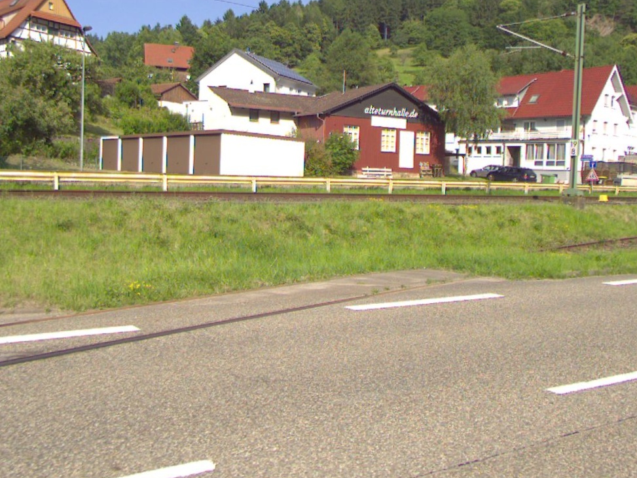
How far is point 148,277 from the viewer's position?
30.2ft

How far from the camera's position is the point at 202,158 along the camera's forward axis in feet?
113

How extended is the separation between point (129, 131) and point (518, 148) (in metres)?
39.6

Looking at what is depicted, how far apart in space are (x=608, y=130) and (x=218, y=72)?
1620 inches

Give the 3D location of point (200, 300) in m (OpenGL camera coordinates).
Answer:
(-1.60, -0.79, -8.65)

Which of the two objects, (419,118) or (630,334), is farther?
(419,118)

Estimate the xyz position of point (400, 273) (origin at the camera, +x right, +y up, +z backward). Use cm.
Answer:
(147, -59, -1216)

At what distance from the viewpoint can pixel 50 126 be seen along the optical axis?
27.5 metres

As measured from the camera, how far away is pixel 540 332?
758 centimetres

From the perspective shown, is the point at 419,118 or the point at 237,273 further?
the point at 419,118

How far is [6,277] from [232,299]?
9.87 feet

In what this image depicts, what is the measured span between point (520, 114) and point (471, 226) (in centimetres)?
5457

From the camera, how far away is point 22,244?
9.89m

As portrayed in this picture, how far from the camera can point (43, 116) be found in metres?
30.2

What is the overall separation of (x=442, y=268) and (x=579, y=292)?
3.02 metres

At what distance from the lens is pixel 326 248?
45.6 ft

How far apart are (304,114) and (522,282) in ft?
146

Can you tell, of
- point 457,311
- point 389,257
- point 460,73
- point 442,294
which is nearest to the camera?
point 457,311

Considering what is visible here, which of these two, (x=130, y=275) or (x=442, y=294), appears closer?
(x=130, y=275)

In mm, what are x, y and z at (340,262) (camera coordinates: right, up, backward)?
(369, -414, -12089)

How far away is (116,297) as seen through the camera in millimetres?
8161

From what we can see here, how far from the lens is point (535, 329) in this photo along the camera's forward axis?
25.6 ft

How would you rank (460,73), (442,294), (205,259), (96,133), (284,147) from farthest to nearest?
(460,73), (96,133), (284,147), (205,259), (442,294)
